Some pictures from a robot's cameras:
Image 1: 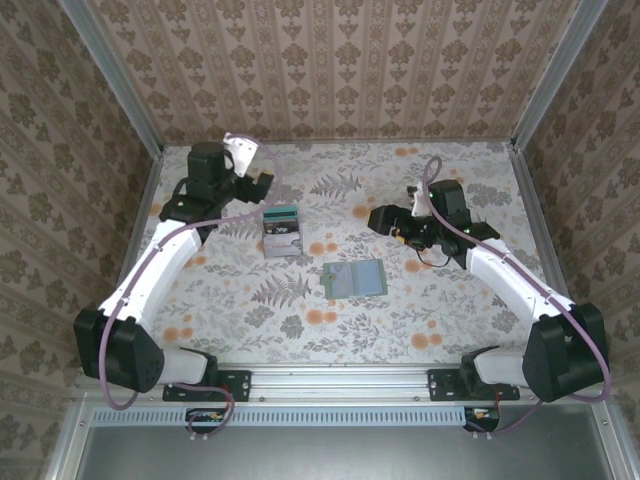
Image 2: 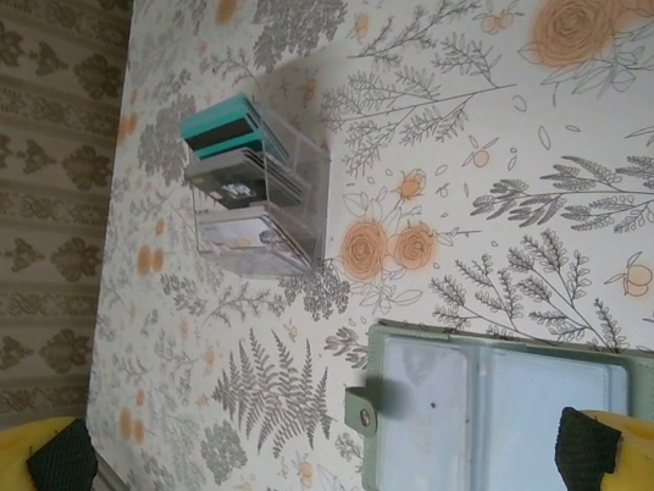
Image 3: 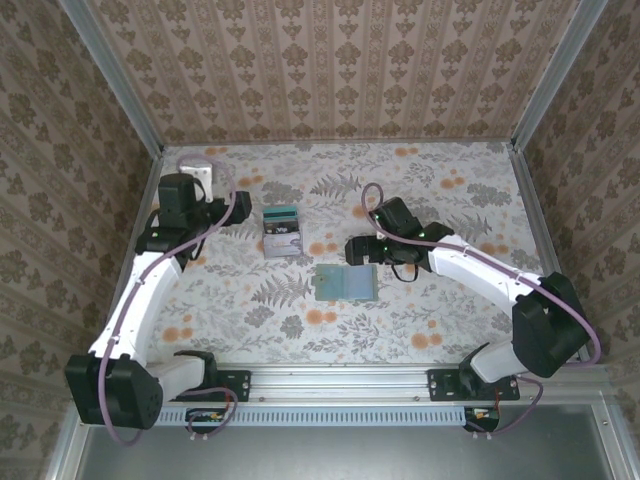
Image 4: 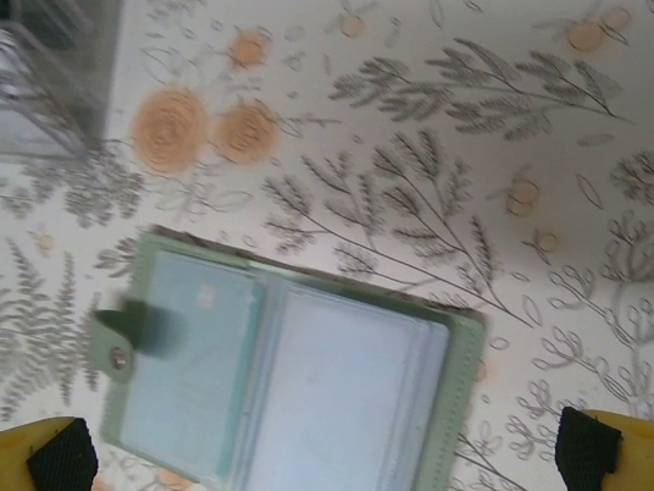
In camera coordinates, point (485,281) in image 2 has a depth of twenty-six centimetres.
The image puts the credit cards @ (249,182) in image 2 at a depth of thirty-four centimetres.
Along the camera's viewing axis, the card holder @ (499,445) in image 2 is twenty-three centimetres out.
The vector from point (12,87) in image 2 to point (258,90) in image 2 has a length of forty-four centimetres.
